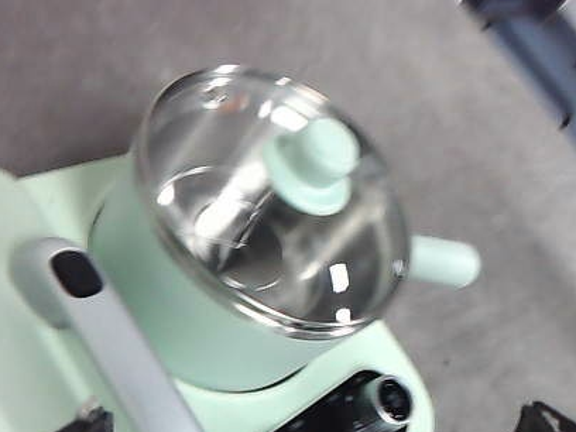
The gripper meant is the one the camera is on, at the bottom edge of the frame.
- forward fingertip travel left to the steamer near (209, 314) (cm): 16.2
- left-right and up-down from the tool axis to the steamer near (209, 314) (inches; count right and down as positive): (-2.0, 1.9)
